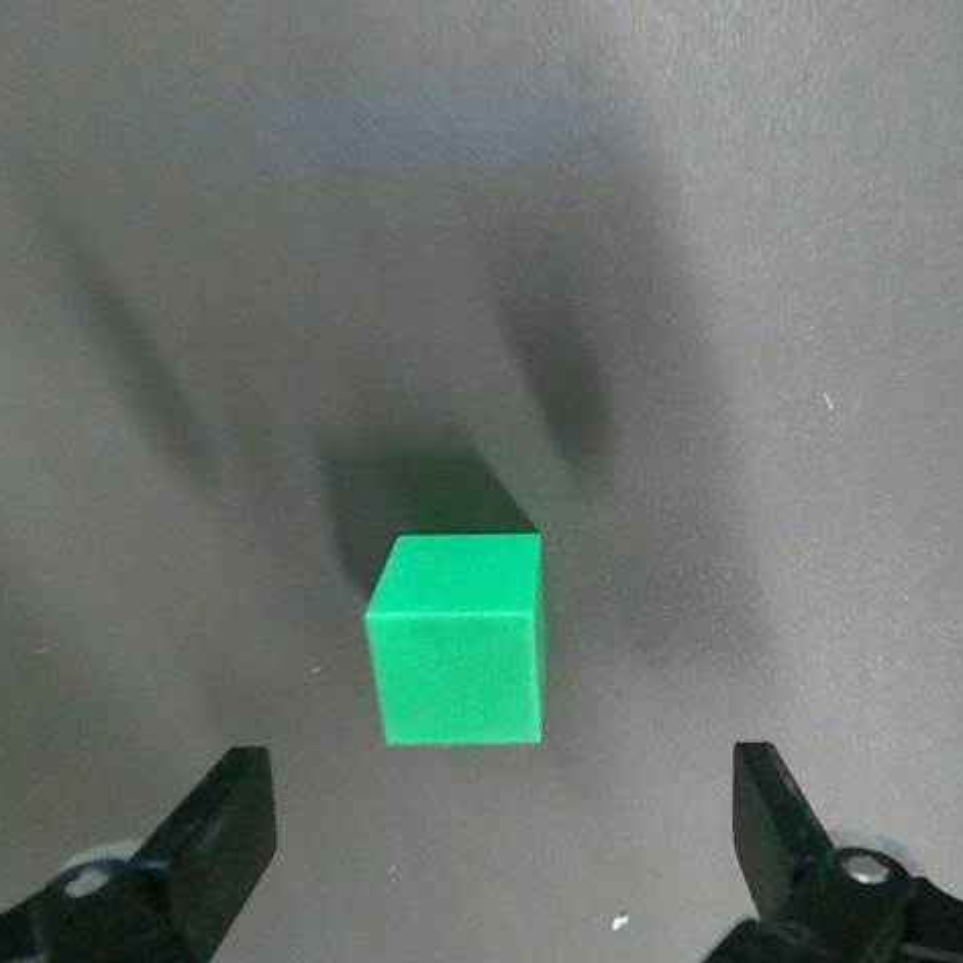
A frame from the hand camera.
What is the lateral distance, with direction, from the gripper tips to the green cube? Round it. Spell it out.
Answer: left one centimetre
